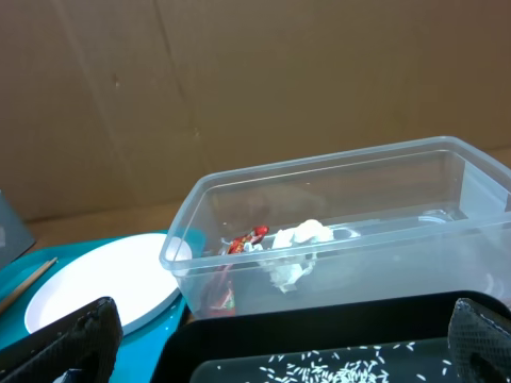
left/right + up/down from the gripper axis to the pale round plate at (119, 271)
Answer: 21.6 cm to the left, 21.3 cm down.
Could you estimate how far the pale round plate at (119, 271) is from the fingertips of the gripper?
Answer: 42.1 cm.
